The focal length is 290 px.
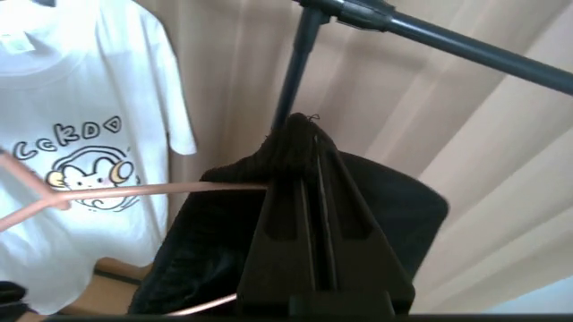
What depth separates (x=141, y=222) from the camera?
77.2 cm

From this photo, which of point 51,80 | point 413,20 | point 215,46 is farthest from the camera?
point 215,46

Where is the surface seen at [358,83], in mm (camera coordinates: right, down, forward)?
(154, -159, 601)

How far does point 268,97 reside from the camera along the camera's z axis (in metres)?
0.621

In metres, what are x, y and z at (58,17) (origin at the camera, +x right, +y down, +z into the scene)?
(-0.318, -0.203, 0.408)

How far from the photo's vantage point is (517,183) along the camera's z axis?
702 millimetres

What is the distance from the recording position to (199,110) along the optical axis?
67.6 centimetres

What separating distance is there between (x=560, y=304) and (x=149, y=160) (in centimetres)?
129.5

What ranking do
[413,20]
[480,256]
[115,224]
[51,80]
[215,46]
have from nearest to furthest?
[413,20] → [51,80] → [215,46] → [115,224] → [480,256]

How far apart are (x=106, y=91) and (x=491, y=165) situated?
0.831 metres

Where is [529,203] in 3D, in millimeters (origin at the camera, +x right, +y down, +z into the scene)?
(632, 110, 740)

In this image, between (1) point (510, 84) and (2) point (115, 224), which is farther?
(2) point (115, 224)

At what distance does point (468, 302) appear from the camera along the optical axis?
1.178 metres

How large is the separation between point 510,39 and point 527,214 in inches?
20.38

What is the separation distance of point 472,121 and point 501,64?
35.6 centimetres

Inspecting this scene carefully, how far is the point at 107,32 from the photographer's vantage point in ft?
1.542

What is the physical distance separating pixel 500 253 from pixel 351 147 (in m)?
0.651

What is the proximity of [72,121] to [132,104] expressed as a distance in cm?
11.1

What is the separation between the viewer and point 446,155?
2.215ft

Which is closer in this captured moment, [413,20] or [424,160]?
[413,20]

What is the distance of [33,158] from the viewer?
1.649ft

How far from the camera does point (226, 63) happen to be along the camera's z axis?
1.948 ft

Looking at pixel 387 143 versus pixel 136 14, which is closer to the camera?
pixel 136 14
